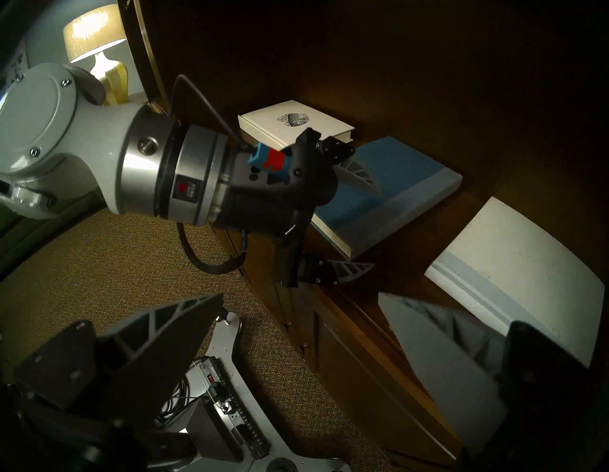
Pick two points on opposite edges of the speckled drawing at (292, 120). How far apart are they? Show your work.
Physical span: about 7.0 cm
Edges: (277, 120), (308, 120)
Span in the image = 308 - 277 = 31 px
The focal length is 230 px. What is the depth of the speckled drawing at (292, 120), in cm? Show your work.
Depth = focal length * physical span / span in the image = 230 * 7.0 / 31 = 51.9 cm
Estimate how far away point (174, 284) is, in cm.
116.5
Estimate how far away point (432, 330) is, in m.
0.074
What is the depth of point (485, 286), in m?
0.228
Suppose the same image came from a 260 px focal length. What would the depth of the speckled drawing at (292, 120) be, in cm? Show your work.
Depth = focal length * physical span / span in the image = 260 * 7.0 / 31 = 58.7 cm
